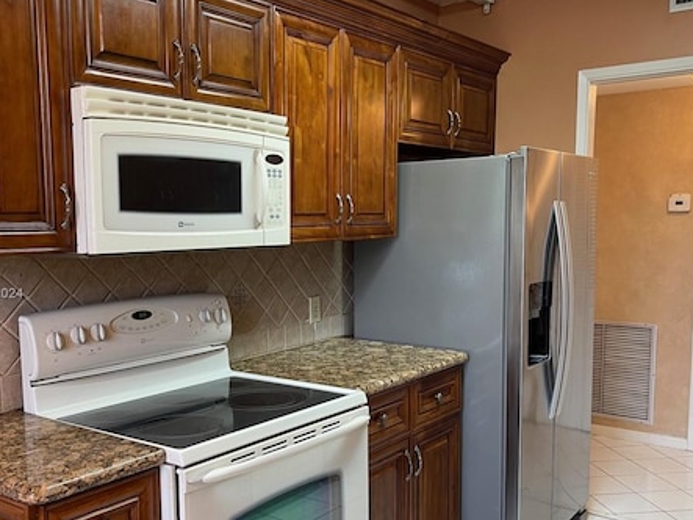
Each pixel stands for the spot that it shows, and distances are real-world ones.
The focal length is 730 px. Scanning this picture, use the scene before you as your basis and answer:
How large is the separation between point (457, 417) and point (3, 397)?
1.74m

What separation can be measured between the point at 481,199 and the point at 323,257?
75cm

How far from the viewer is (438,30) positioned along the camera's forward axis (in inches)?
127

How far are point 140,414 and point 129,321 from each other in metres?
0.31

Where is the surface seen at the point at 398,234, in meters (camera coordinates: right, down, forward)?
(0.22, -0.11, 3.15)

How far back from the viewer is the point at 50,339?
203 cm

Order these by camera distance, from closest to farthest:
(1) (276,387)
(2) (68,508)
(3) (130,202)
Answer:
(2) (68,508), (3) (130,202), (1) (276,387)

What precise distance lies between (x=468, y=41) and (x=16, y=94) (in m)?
2.28

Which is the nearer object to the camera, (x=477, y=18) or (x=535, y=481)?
(x=535, y=481)

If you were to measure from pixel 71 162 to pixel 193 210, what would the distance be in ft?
1.23

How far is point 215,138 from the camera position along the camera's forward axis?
2.14m

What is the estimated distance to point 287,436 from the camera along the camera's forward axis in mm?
2004

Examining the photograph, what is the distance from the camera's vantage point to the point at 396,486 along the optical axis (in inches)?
103

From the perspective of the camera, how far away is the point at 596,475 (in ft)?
13.9

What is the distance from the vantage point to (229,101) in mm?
2267

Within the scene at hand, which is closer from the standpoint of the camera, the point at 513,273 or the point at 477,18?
the point at 513,273

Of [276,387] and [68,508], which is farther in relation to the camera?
[276,387]

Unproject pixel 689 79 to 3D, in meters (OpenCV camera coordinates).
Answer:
(2.05, -1.08, 4.52)

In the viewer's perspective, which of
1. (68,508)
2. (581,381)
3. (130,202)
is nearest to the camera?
(68,508)

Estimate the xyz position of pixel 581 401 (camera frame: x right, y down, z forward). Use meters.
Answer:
(1.08, 0.66, 3.40)

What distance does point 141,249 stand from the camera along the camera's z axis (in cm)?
195

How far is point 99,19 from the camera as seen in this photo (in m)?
1.91

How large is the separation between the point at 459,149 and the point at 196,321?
167 centimetres
